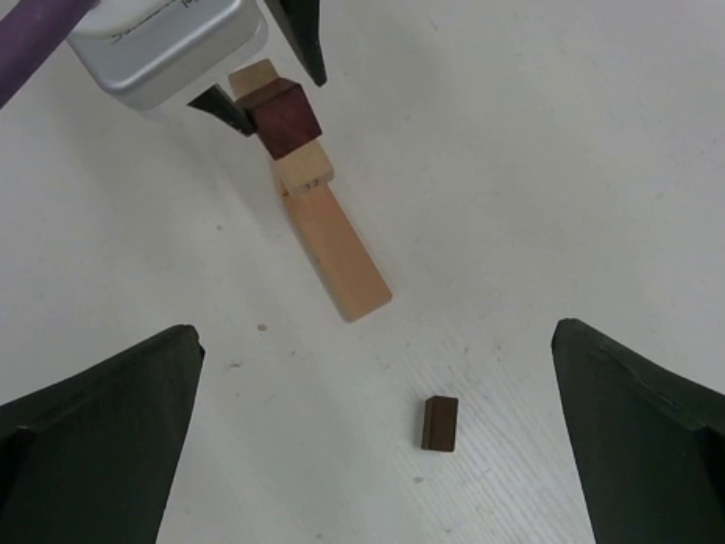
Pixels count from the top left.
Suppose I rotate this shot 90° clockwise to make it portrait. Will the small dark block located at [442, 409] sit lower or higher in the frame than the dark reddish-brown block located at [278, 108]? Lower.
If you crop this photo a little at a time from the bottom edge, which of the small dark block located at [442, 409] or the dark reddish-brown block located at [278, 108] gets cut off first? The small dark block.
